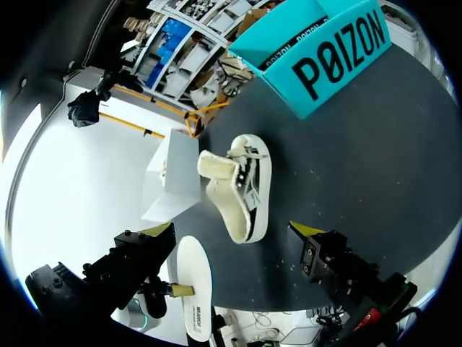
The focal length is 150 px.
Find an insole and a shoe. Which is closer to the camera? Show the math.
Insole: pixel (196, 293), depth ≈ 21.6 cm
Shoe: pixel (245, 192), depth ≈ 29.1 cm
Compare the depths: 21.6 < 29.1
Closer to the camera: insole
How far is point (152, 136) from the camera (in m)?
1.993
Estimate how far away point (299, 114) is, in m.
0.293
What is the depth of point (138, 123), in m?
1.914
